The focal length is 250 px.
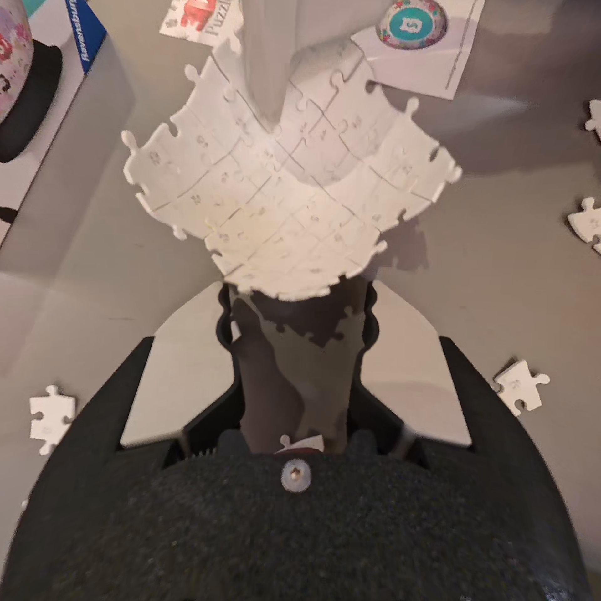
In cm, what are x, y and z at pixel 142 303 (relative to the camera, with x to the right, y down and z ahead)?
(-10.1, 0.2, 16.2)

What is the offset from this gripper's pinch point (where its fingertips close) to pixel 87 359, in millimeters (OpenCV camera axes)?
(-135, 47, 18)

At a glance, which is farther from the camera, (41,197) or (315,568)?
(41,197)

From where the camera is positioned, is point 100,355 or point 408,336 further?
point 100,355

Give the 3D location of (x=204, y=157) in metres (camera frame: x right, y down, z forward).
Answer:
(-0.048, -0.071, 0.126)

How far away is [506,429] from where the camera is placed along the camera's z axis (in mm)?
61

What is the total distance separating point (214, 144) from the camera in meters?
0.127

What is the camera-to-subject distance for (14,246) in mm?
174

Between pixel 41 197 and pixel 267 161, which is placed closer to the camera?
pixel 267 161

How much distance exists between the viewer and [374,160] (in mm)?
132

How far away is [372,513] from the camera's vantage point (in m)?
0.044

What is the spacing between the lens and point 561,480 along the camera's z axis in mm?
133

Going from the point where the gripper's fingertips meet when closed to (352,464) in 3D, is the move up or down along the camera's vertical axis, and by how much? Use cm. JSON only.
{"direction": "down", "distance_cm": 4.3}

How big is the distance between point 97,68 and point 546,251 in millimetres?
324

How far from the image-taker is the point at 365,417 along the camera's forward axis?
0.234 feet

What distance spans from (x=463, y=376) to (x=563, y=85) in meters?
0.207

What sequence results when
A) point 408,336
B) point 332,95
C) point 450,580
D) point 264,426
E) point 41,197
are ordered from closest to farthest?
point 450,580
point 408,336
point 332,95
point 264,426
point 41,197

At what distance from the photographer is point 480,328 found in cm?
14.4

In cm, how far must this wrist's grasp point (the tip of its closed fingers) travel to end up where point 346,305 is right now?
3.3

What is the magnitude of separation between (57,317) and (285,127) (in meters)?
0.186

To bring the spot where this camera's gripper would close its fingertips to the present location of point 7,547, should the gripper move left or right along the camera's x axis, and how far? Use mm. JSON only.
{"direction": "left", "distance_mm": 175}

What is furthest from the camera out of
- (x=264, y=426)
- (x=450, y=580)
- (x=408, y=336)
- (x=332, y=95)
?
(x=264, y=426)

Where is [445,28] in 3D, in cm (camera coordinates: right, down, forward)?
(9.4, -17.7, 16.4)

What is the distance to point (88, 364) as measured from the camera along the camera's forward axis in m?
0.161

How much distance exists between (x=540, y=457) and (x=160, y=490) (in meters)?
0.080

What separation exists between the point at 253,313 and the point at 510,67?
22.3 centimetres

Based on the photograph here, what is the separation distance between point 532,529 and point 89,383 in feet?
0.687
